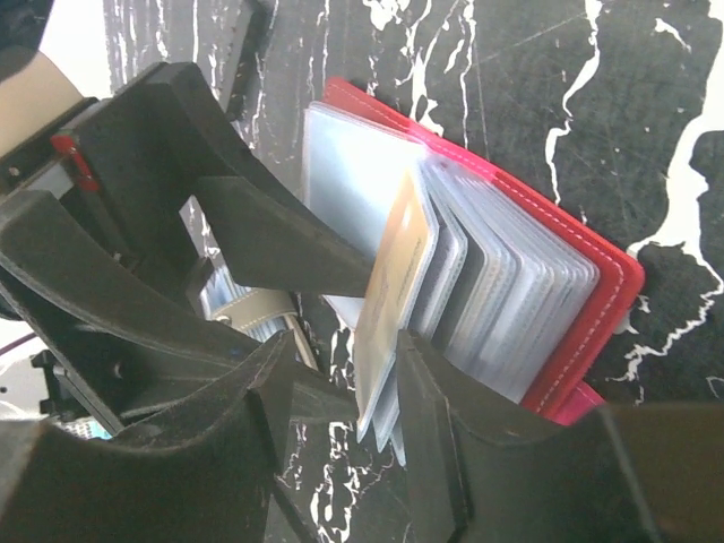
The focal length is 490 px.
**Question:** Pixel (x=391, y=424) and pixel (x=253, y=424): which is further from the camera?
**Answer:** pixel (x=391, y=424)

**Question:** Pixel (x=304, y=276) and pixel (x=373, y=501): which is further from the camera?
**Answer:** pixel (x=373, y=501)

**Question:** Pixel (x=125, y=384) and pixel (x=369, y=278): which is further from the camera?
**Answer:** pixel (x=369, y=278)

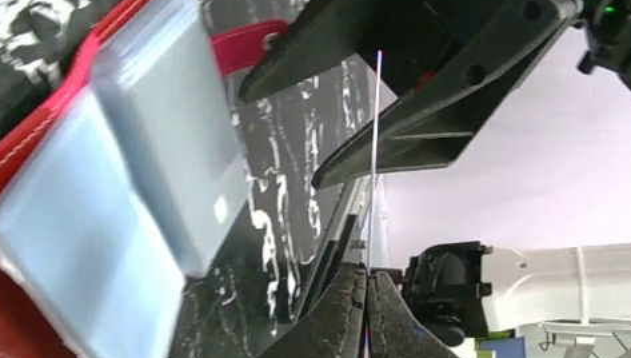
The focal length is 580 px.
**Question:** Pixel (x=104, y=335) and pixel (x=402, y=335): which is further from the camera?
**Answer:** pixel (x=104, y=335)

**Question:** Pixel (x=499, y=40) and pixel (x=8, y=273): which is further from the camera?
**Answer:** pixel (x=499, y=40)

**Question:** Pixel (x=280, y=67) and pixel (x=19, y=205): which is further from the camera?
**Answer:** pixel (x=280, y=67)

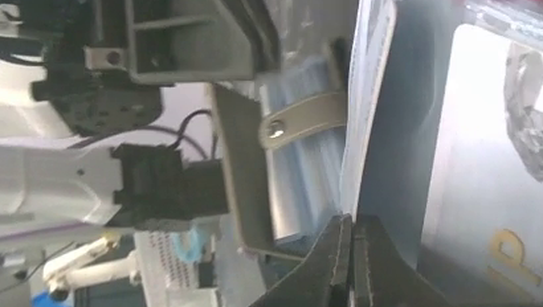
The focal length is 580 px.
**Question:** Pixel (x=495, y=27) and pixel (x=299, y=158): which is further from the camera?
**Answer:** pixel (x=299, y=158)

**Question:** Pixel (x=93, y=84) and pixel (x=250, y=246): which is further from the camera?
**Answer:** pixel (x=93, y=84)

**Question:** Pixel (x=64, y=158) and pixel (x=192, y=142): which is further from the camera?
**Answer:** pixel (x=192, y=142)

